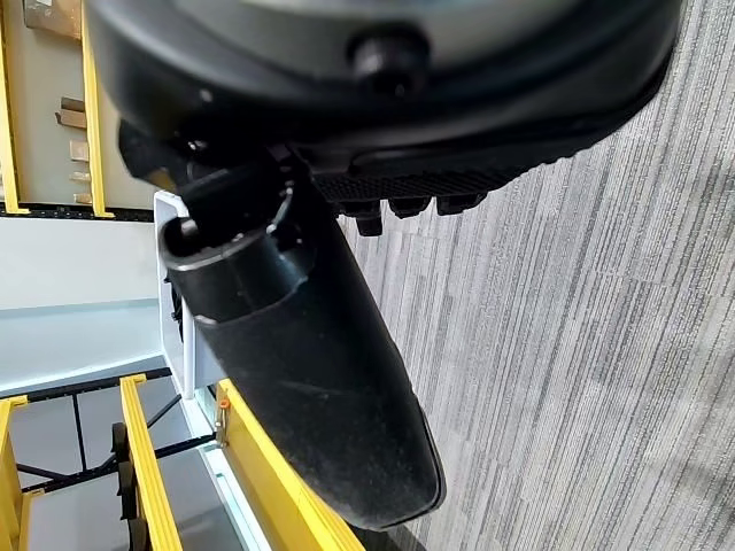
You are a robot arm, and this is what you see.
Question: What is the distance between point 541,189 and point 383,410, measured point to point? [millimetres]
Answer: My estimate is 681 mm.

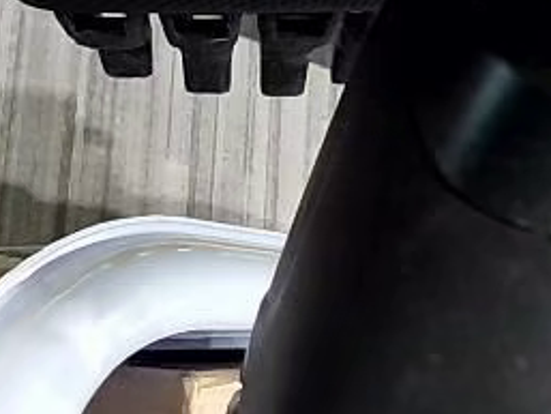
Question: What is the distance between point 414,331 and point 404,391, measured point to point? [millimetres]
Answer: My estimate is 8 mm.

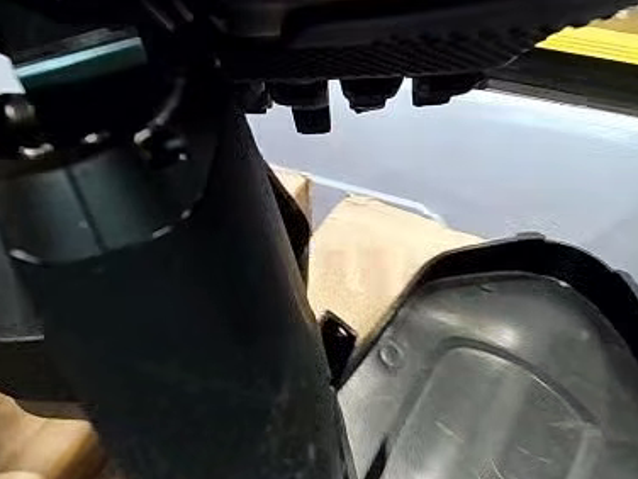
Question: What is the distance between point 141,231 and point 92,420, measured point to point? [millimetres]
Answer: My estimate is 33 mm.

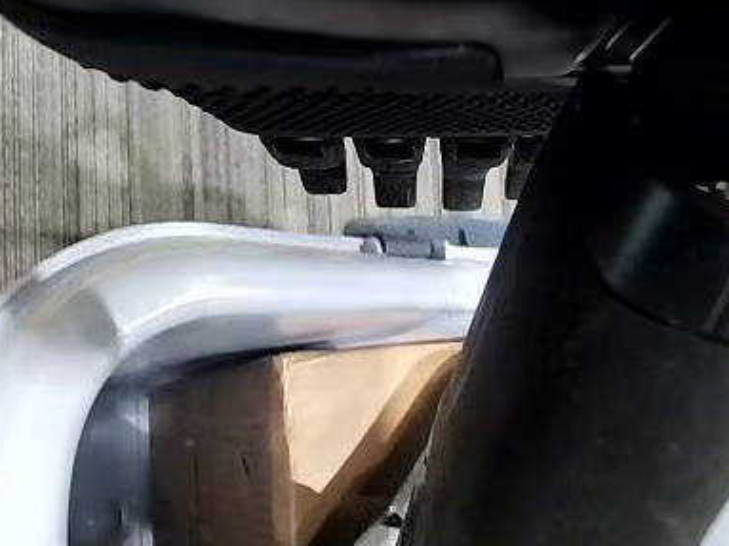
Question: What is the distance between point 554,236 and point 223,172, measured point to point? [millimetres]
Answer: My estimate is 603 mm.

